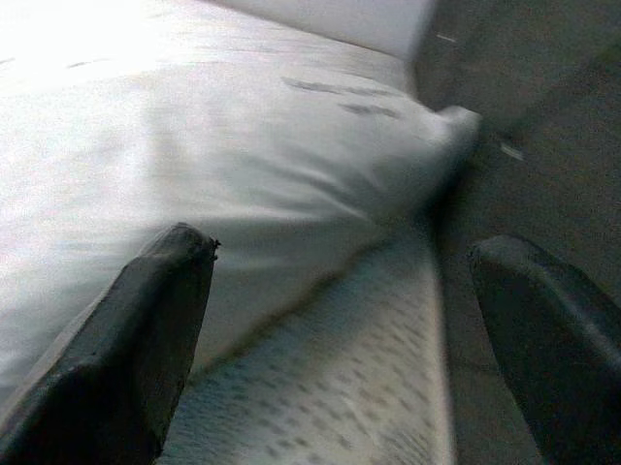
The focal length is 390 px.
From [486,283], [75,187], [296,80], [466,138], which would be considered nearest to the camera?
[486,283]

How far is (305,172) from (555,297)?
255 millimetres

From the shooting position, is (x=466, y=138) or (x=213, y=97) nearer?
(x=213, y=97)

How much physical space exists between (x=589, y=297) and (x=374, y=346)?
0.32 meters

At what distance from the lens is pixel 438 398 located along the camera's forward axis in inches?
13.45

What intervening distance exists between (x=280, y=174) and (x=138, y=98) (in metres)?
0.13

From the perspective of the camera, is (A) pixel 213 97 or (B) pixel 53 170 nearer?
(B) pixel 53 170

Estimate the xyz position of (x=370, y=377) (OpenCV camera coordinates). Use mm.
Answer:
(53, 129, 343)

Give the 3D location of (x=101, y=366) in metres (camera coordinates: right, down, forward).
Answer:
(-0.029, 0.019, 0.055)

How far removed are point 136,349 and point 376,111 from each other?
0.39 m

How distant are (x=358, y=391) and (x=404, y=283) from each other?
14.6 cm

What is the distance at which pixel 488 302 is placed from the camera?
0.09 m

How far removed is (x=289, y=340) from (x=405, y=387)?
10.9 centimetres

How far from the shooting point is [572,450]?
0.07 meters

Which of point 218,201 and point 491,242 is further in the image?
point 218,201

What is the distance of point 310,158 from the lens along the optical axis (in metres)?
0.32

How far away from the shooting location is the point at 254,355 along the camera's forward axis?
0.33 metres

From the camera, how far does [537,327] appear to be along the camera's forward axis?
7.4 cm

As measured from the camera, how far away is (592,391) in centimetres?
6.1

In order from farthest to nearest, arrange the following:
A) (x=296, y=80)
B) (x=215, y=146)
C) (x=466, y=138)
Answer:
1. (x=466, y=138)
2. (x=296, y=80)
3. (x=215, y=146)

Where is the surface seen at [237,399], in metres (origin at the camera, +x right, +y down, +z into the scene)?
(-0.056, 0.131, 0.303)

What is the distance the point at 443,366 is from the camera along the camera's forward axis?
36.7cm

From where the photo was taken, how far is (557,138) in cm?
30.3
